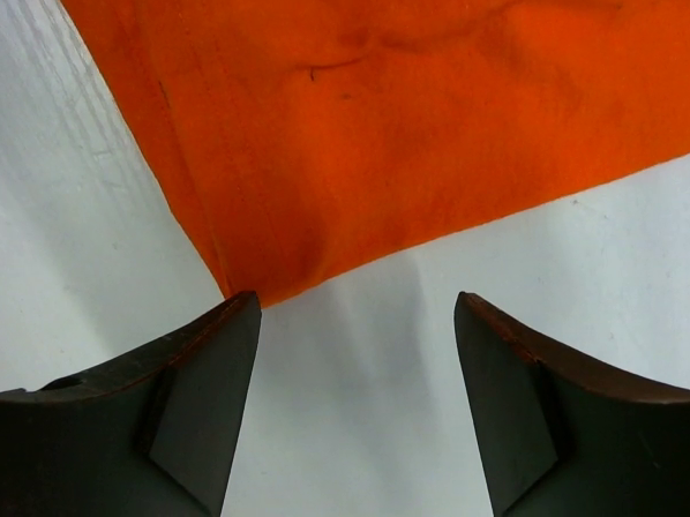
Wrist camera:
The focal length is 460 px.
<question>how far do the fingers have to go forward to get to the wrinkled orange t-shirt seen at (330, 118)
Measure in m. Just the number.</question>
<answer>0.052</answer>
<question>For alignment with the wrinkled orange t-shirt seen at (330, 118), what lateral step should the arm take? Measure in m.</question>
<answer>left by 0.008</answer>
